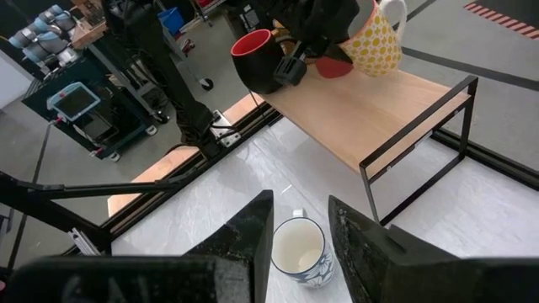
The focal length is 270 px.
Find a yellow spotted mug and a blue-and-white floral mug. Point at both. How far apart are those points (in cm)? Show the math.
Yellow spotted mug: pixel (371, 47), depth ≈ 41.0 cm
Blue-and-white floral mug: pixel (301, 256), depth ≈ 38.0 cm
Gap in the image plane ≈ 32.3 cm
Depth gap = 41.0 - 38.0 = 3.0 cm
Distance = √(gap in the image plane² + depth gap²) = √(32.3² + 3.0²) = 32.4 cm
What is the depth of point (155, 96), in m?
2.99
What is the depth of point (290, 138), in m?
0.69
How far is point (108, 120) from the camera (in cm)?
259.4
